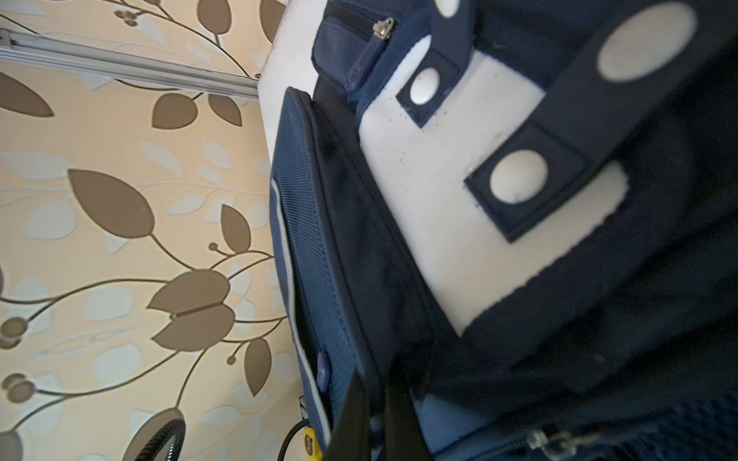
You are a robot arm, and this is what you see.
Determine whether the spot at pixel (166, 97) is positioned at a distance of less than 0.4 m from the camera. nope
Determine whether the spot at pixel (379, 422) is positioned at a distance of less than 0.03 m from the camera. nope
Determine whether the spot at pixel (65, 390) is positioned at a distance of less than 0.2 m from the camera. nope
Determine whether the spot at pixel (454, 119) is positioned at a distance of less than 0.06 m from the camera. nope
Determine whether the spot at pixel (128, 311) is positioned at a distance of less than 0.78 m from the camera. yep
